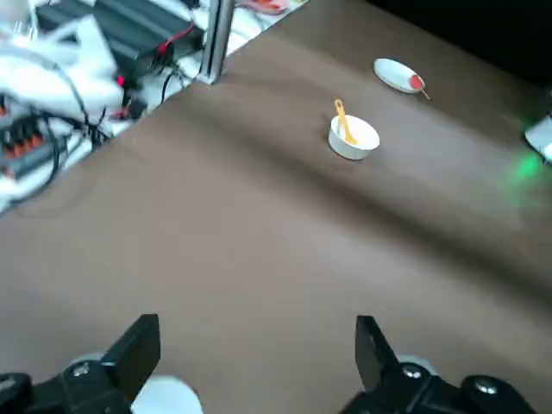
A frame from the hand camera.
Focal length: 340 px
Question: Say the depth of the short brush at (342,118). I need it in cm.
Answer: 77.9cm

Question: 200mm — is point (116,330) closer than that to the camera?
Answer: no

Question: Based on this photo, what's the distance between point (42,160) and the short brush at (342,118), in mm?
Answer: 596mm

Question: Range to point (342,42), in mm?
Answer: 1199mm

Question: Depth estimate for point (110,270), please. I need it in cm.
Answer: 45.0cm

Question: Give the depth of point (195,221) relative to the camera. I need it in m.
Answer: 0.539m

